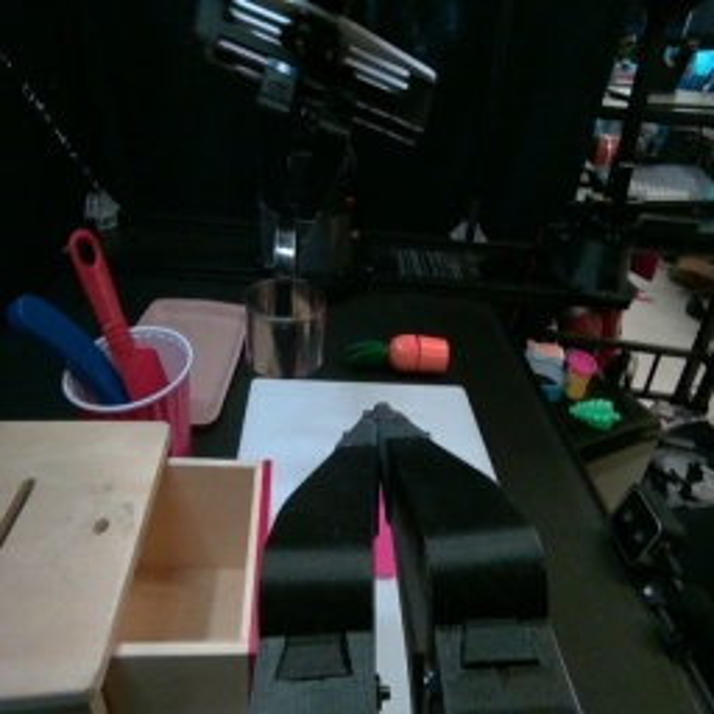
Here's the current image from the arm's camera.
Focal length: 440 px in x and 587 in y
Check whether the distance from the camera to the spot at (469,514) is below 2 inches.

nope

Range to the spot at (509,165)? Tell me briefly.

About 31.2 inches.

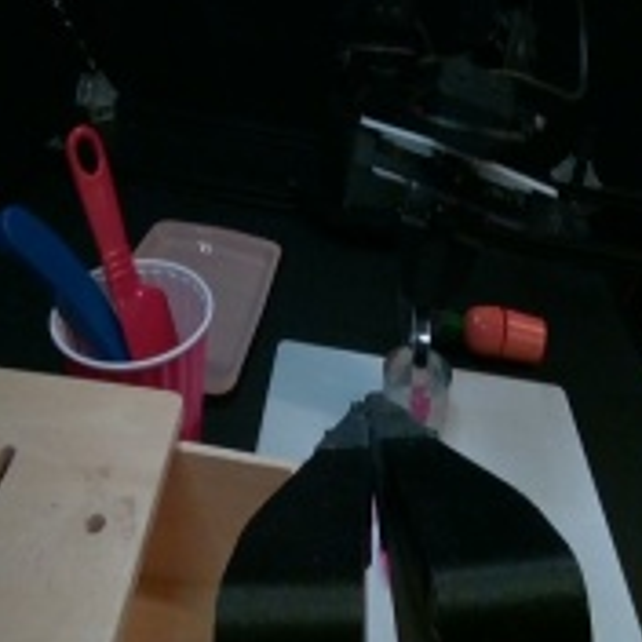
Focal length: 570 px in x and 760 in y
Check whether the distance from the camera to the spot at (585,341) is below 32 inches.

yep

Range to the spot at (333,341)? Tell me briefly.

About 21.5 inches.

